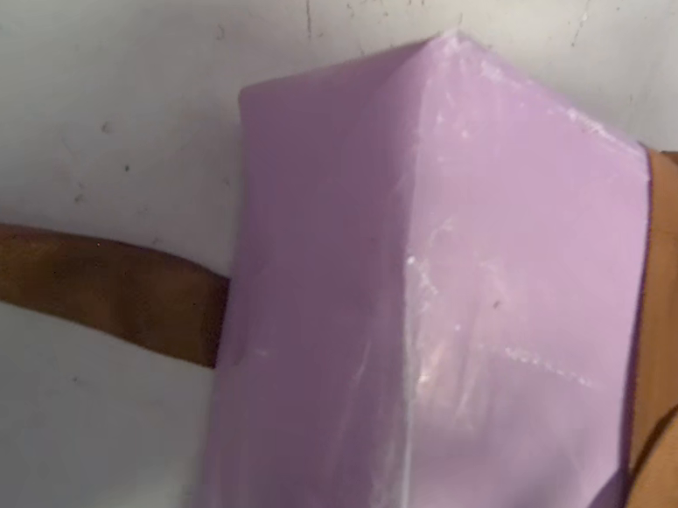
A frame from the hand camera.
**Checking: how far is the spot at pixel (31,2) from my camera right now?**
5.9 inches.

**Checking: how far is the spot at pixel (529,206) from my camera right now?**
4.1 inches.

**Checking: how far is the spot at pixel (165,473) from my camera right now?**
6.0 inches.

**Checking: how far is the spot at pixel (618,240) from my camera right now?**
4.5 inches.

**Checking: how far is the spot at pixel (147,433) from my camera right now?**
6.0 inches.

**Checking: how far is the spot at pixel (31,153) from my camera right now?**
5.8 inches.

